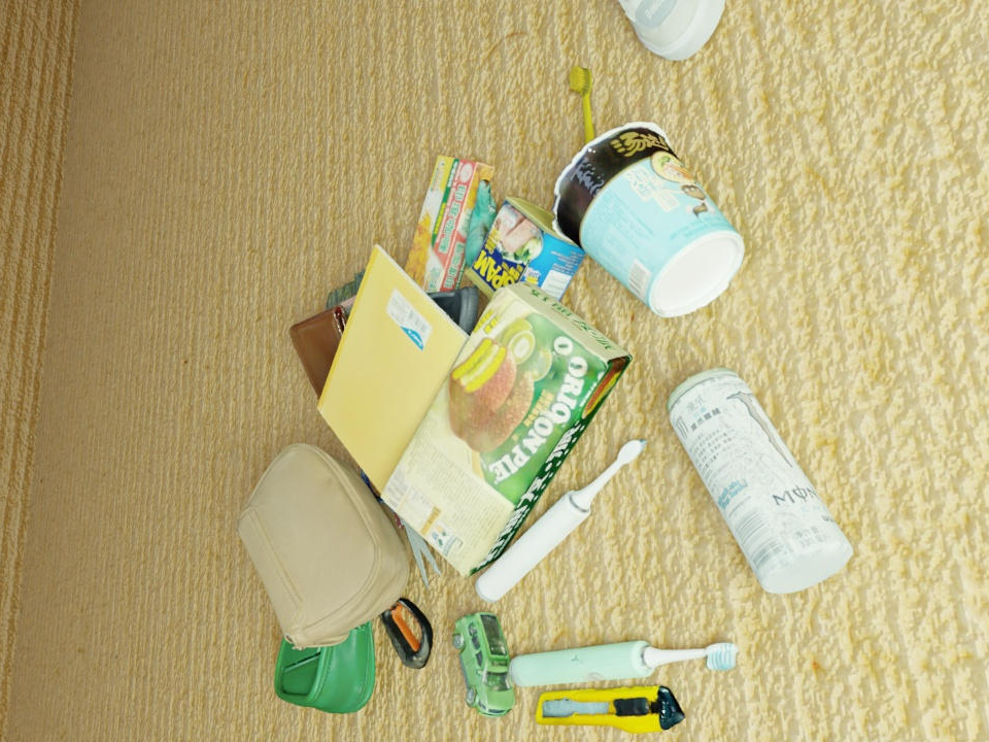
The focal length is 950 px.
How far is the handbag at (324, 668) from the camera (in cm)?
101.2
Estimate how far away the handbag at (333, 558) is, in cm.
96.8
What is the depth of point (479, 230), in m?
0.919
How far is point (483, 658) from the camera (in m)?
0.810
